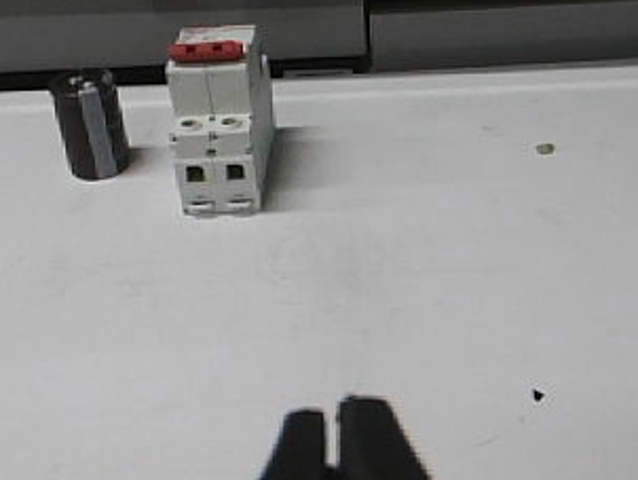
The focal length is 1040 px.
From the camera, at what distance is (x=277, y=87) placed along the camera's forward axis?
1.845ft

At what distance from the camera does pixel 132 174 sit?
0.499 metres

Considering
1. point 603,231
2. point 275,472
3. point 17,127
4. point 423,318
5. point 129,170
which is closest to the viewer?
point 275,472

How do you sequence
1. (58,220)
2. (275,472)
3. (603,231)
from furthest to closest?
(58,220), (603,231), (275,472)

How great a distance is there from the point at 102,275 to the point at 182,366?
73mm

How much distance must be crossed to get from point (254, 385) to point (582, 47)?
0.292 m

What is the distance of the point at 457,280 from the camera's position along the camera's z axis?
0.408m

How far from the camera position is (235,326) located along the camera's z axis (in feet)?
1.301

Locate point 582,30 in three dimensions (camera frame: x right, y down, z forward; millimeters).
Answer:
(140, -111, 548)

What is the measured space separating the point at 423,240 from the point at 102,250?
13.7cm

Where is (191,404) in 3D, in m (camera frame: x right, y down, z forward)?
(-0.044, 0.057, 0.363)

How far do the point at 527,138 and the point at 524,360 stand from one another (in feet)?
0.526

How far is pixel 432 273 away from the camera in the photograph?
1.355ft

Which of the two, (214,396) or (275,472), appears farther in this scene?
(214,396)

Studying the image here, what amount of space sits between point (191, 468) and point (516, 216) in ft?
0.595

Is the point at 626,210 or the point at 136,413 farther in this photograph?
the point at 626,210

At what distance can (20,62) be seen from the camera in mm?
593

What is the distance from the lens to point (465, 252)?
422 millimetres

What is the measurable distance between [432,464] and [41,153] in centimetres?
28.5

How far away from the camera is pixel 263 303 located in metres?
0.406

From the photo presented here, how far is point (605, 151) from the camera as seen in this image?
18.82 inches

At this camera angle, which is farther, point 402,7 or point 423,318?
point 402,7

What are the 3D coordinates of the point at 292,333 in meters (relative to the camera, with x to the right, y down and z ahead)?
(-0.010, 0.035, 0.390)
